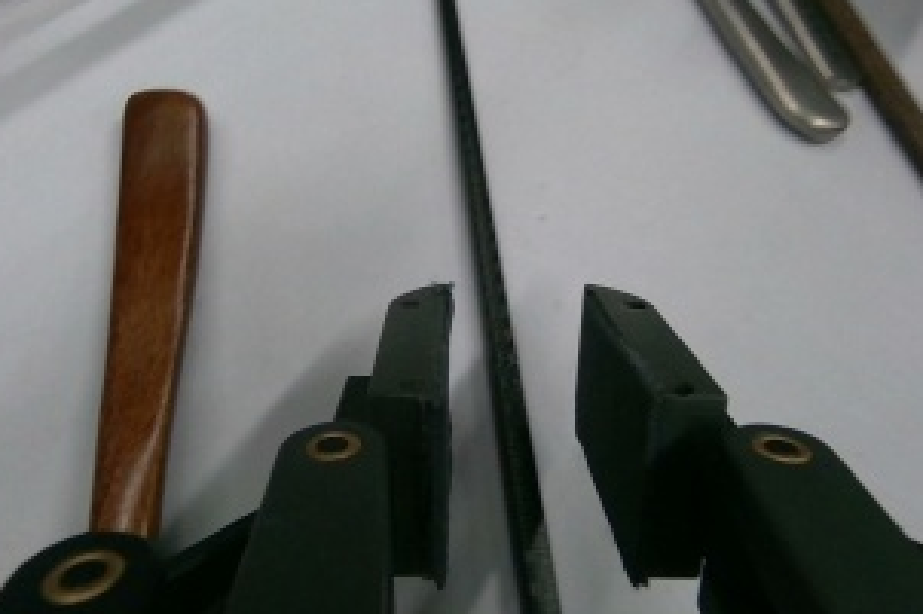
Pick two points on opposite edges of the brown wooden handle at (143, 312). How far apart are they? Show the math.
Physical span ≈ 1.2 cm
Edge pixels: (111, 310), (187, 316)
Apparent span = √((187 - 111)² + (316 - 310)²) = 76 px
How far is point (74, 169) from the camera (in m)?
0.132
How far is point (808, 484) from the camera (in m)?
0.062
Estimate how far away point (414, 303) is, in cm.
9.7
